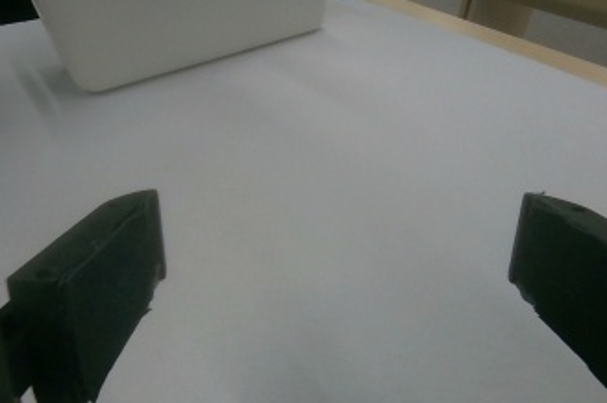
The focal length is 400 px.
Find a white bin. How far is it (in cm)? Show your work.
Location: (185, 15)
Edges: (45, 25), (321, 25)
Apparent size = 321 - 45 = 276 px
True size ~ 25.9 cm
Depth = focal length * true size / apparent size = 400 * 25.9 / 276 = 37.5 cm
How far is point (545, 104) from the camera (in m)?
0.34
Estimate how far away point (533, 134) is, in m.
0.31
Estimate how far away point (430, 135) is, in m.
0.30
